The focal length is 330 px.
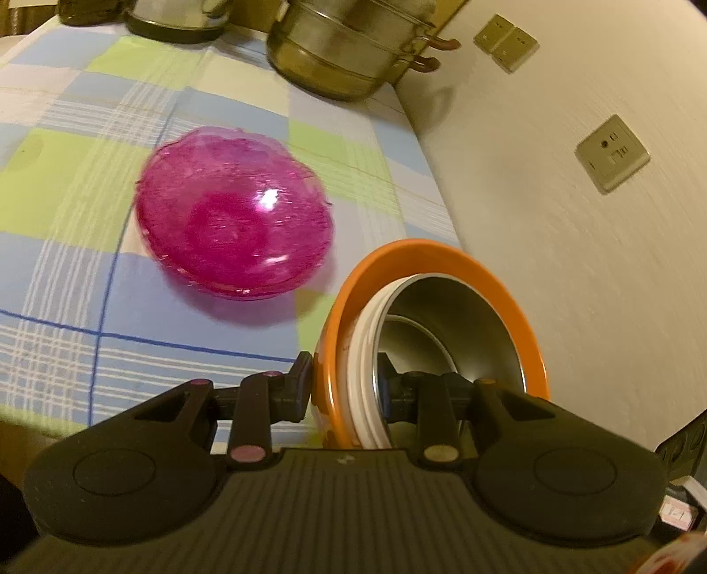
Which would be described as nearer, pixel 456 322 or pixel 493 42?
pixel 456 322

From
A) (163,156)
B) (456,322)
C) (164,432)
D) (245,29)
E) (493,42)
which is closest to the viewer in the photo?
(164,432)

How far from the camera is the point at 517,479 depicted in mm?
48

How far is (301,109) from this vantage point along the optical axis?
489 mm

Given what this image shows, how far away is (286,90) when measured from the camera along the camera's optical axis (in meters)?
0.495

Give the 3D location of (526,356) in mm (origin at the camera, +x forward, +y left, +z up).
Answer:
(173, -108, -44)

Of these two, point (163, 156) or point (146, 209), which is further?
point (163, 156)

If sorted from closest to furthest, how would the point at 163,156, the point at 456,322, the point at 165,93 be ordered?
the point at 456,322 → the point at 163,156 → the point at 165,93

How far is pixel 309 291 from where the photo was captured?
1.068 ft

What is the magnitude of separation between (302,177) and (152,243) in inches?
6.63

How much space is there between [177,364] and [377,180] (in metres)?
0.389

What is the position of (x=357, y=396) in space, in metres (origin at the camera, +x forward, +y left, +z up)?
(0.116, -0.004, -0.042)

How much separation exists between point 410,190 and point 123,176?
1.397 feet

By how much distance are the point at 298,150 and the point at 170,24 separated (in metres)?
0.368

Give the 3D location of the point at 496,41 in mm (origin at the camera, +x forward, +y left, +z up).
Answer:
(474, -299, 477)

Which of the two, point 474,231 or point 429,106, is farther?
point 429,106

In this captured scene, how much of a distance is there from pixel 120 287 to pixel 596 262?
0.504m

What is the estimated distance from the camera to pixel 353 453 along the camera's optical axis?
0.063 m

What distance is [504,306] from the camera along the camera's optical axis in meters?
0.187

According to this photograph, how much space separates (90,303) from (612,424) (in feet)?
1.755

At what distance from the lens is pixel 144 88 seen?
1.128 feet

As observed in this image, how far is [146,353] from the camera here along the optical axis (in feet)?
0.719

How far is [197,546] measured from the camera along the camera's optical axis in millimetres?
34
